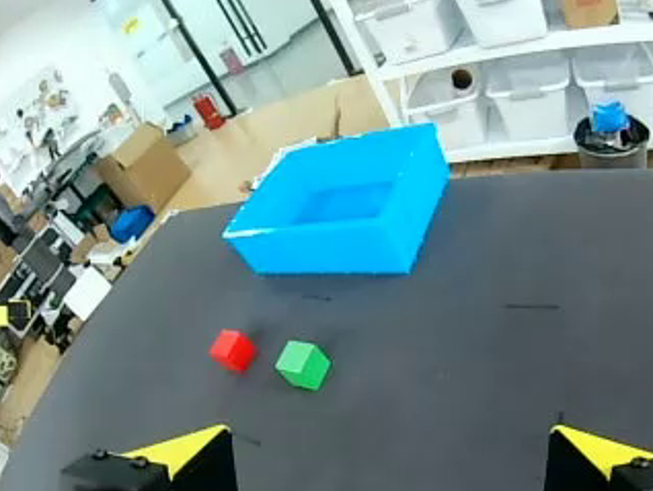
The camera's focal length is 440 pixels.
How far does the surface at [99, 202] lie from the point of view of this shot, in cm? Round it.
396 cm
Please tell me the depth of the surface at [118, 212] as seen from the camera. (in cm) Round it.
391 cm
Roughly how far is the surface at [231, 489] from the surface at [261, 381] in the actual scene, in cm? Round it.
31 cm
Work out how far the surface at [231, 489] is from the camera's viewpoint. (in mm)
104 mm
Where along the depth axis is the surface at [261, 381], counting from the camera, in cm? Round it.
40 cm
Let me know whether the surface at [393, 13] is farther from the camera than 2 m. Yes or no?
No
